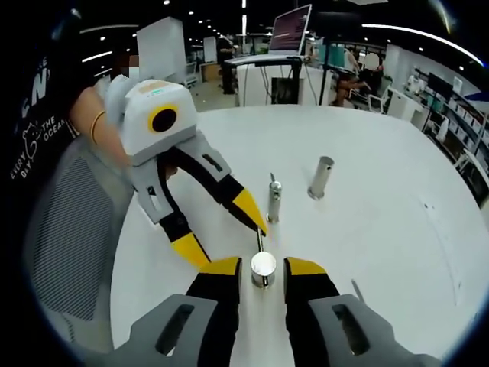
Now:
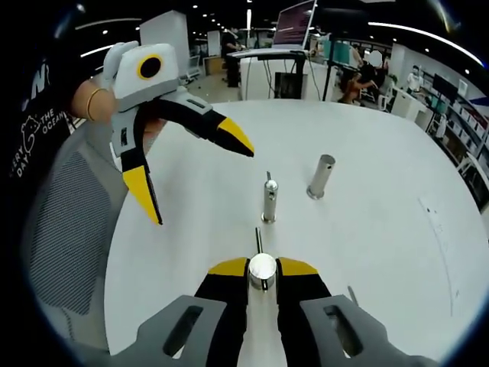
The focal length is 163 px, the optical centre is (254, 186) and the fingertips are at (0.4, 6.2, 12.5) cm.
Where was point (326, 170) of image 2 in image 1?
[326, 171]
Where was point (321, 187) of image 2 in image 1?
[321, 188]
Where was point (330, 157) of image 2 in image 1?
[329, 159]
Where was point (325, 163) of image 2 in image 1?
[325, 164]
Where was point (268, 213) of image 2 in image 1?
[272, 213]
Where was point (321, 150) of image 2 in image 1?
[319, 152]
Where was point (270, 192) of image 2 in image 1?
[274, 192]
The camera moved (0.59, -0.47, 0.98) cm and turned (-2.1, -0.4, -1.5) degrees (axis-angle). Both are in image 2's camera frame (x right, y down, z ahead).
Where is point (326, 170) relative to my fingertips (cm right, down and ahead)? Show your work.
Match in image 1: (326, 171)
Lens distortion: small
Without the rotation = (326, 171) rotated by (2.1, 0.4, 1.5) degrees = (328, 167)
Disparity in y = 167 − 170 = -3 px, too small to triangulate
Depth ≈ 18.1 cm
Right of the camera ≈ 8.6 cm
Down from the camera ≈ -1.9 cm
Offset = (right, down, depth) − fingertips = (8.6, -1.9, 18.1) − (0.4, 6.2, 12.5) = (8.2, -8.1, 5.6) cm
Would the fingertips close on that exact spot? no
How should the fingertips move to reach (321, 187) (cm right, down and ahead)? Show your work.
Match in image 1: (321, 188)
Lens distortion: small
Without the rotation = (321, 188) rotated by (2.1, 0.4, 1.5) degrees = (322, 184)
Disparity in y = 184 − 187 = -3 px, too small to triangulate
Depth ≈ 20.5 cm
Right of the camera ≈ 8.9 cm
Down from the camera ≈ 0.1 cm
Offset = (right, down, depth) − fingertips = (8.9, 0.1, 20.5) − (0.4, 6.2, 12.5) = (8.5, -6.1, 8.0) cm
Would the fingertips close on that exact spot? no
